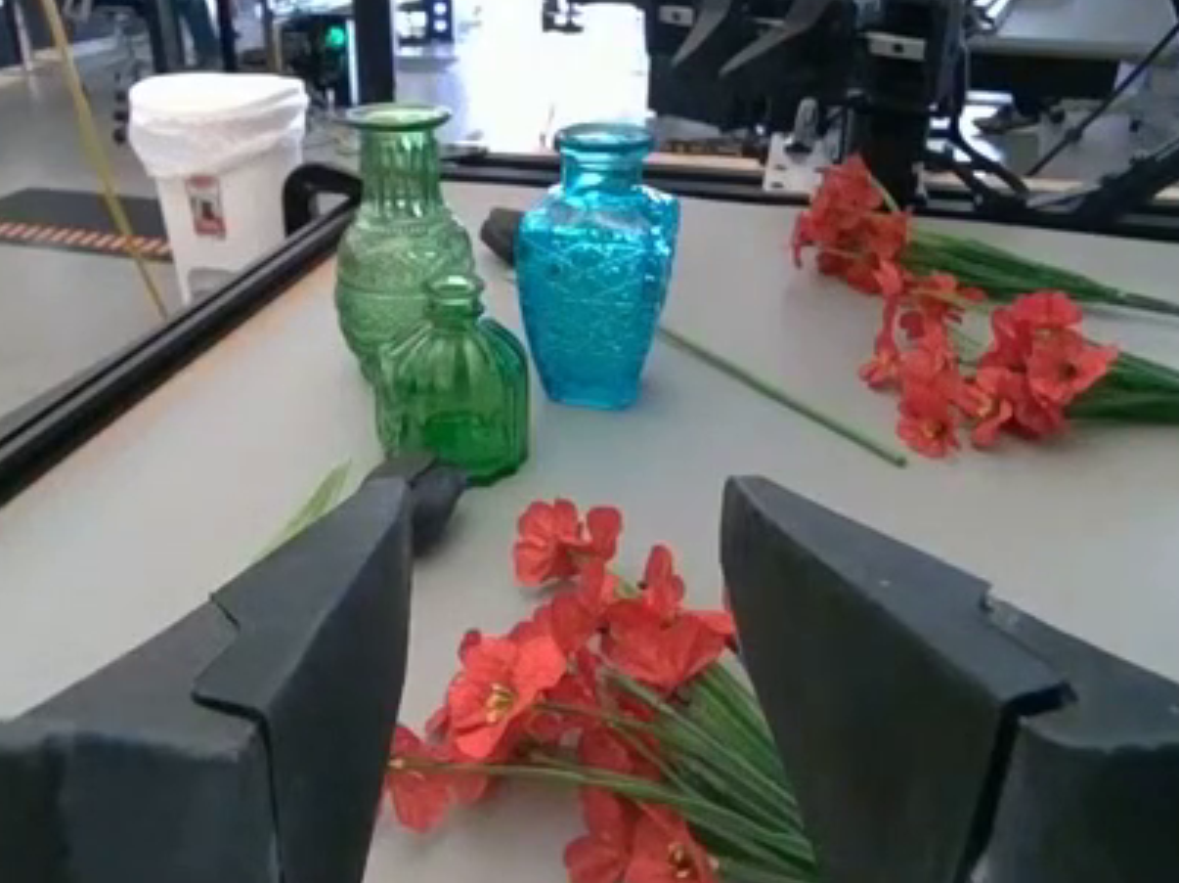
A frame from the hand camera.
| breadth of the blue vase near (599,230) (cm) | 7 |
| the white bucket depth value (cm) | 206 |
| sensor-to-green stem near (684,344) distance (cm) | 52 |
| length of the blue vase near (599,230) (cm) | 13 |
